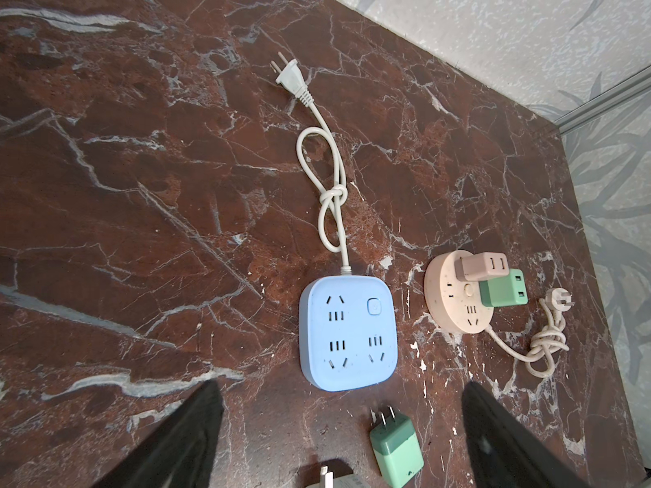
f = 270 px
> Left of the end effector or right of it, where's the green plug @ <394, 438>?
Right.
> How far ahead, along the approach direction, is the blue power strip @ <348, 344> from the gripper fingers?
Approximately 5.1in.
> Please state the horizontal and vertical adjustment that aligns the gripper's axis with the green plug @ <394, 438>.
1.9in to the right; 7.4in down.
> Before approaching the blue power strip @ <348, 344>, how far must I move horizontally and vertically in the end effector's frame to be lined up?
0.2in to the right; 4.3in down.
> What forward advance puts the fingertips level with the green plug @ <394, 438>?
Approximately 3.7in.
